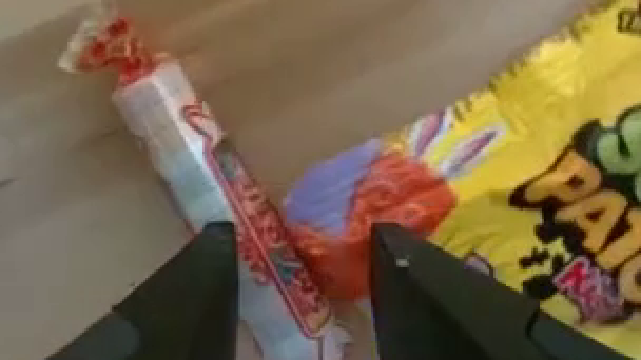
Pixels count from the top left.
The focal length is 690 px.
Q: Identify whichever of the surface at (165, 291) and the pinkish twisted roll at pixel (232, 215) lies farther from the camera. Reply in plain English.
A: Comparing the surface at (165, 291) with the pinkish twisted roll at pixel (232, 215), the object at greater depth is the pinkish twisted roll at pixel (232, 215).
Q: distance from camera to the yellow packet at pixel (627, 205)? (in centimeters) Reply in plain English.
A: The camera is separated from the yellow packet at pixel (627, 205) by 11.3 cm.
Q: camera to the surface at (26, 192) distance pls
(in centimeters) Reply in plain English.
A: The estimated depth of the surface at (26, 192) from the camera is 12.1 cm.
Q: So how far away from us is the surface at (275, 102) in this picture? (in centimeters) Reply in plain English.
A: The camera sees the surface at (275, 102) at a depth of 11.5 cm.
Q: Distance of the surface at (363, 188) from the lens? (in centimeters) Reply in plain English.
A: The surface at (363, 188) lies at roughly 11.1 cm from the camera.
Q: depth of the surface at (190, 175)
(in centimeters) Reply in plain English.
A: From the lens, the surface at (190, 175) is about 10.9 cm away.
